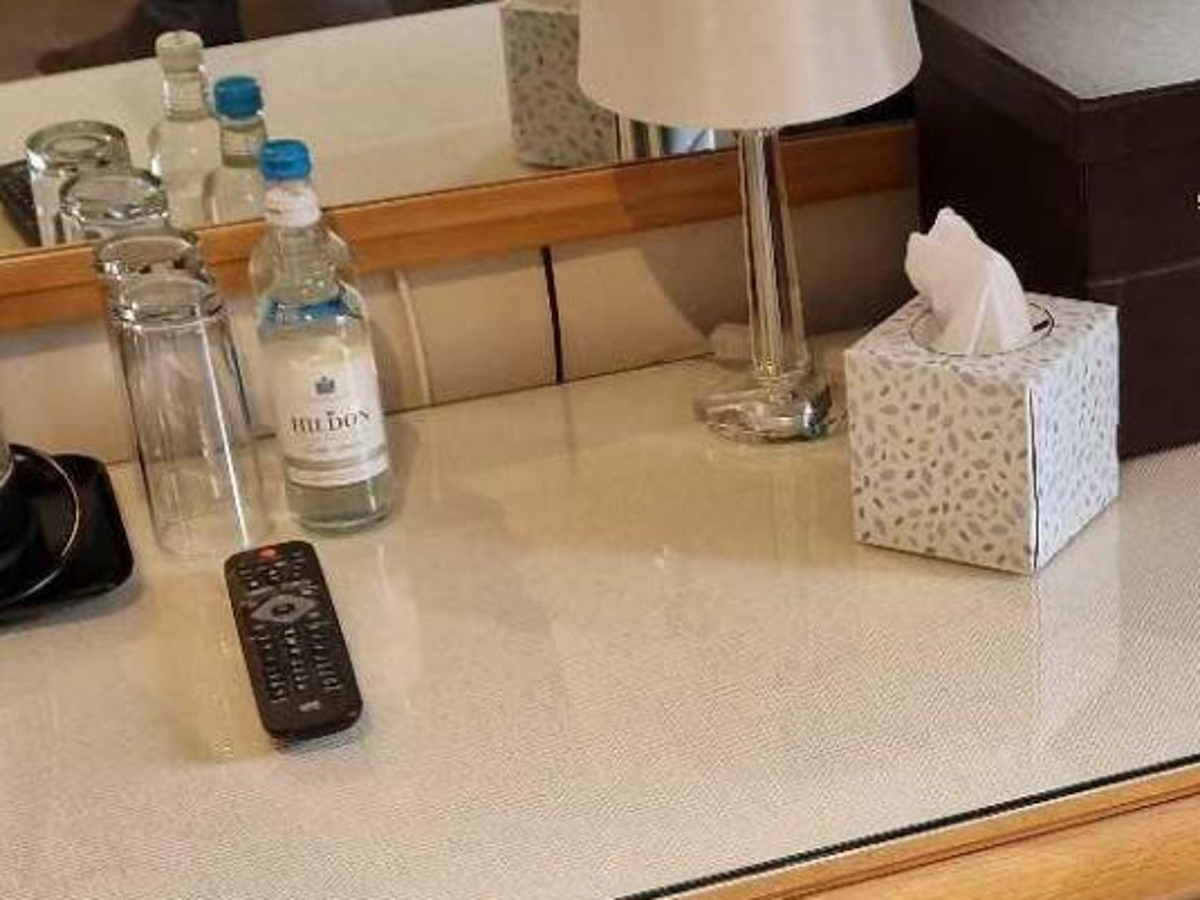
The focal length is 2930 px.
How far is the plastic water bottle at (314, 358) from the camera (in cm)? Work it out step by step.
Edges: (280, 138), (346, 531)
Physical span across the view ≈ 19.9 cm
Span in the image = √((346 - 280)² + (531 - 138)²) = 399 px
Depth = focal length × physical span / span in the image = 2930 × 19.9 / 399 = 146.1 cm
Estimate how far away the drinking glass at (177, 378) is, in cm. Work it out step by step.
Edges: (152, 232), (221, 560)
Physical span across the view ≈ 17.2 cm
Span in the image = √((221 - 152)² + (560 - 232)²) = 335 px
Depth = focal length × physical span / span in the image = 2930 × 17.2 / 335 = 150.4 cm
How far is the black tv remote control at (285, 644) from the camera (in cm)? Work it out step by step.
Edges: (264, 543), (319, 742)
Physical span across the view ≈ 9.7 cm
Span in the image = √((319 - 264)² + (742 - 543)²) = 206 px
Depth = focal length × physical span / span in the image = 2930 × 9.7 / 206 = 138.0 cm
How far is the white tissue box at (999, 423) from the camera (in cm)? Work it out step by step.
Edges: (1036, 301), (1034, 578)
Physical span across the view ≈ 13.8 cm
Span in the image = √((1036 - 1034)² + (578 - 301)²) = 277 px
Depth = focal length × physical span / span in the image = 2930 × 13.8 / 277 = 146.0 cm
